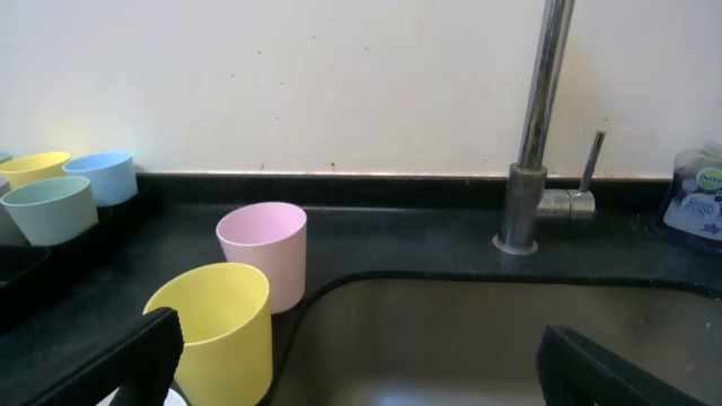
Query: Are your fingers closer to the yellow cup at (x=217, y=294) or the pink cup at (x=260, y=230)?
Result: The yellow cup.
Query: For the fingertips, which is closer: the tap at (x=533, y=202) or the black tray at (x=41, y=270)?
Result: The tap.
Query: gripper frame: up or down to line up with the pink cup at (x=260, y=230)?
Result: Down.
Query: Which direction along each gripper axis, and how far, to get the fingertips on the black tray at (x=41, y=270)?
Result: 30.5 cm left, 14.1 cm down, 20.2 cm forward.
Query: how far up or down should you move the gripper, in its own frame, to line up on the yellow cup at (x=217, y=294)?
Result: 10.8 cm down.
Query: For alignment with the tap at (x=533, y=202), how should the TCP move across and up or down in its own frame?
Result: 17.3 cm right, 9.9 cm down.
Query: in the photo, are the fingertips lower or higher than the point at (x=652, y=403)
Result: Higher.
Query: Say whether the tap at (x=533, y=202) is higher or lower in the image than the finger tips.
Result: Higher.
